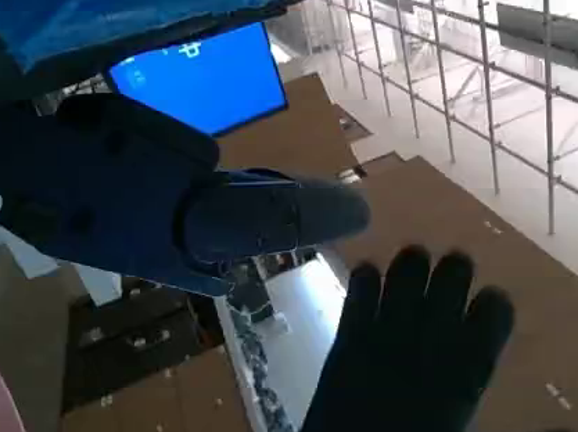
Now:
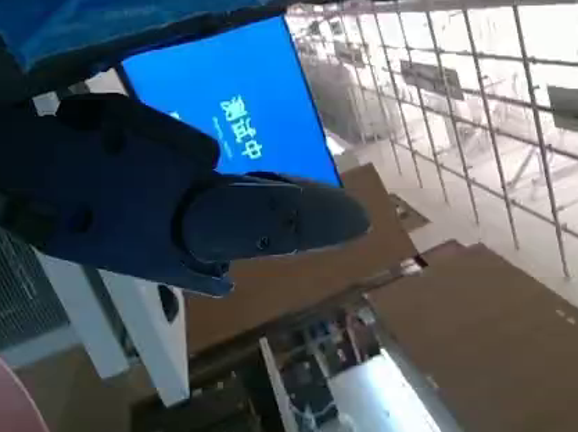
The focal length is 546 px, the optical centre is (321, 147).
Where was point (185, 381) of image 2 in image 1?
[117, 281]
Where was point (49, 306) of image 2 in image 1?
out of view
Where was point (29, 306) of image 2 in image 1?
out of view
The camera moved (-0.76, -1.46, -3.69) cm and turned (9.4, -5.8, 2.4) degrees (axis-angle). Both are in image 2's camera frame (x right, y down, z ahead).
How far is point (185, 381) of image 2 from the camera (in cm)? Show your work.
Match in image 1: (117, 281)
Lens distortion: small
With the camera's turn undone = (117, 281) rotated by (-9.4, 5.8, -2.4) degrees = (176, 382)
Disparity in x = 176 - 185 = -9 px, too small to triangulate
Estimated depth ≈ 104.5 cm
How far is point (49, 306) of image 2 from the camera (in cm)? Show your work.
Match in image 1: out of view, so can't triangulate
Estimated depth ≈ 117.7 cm
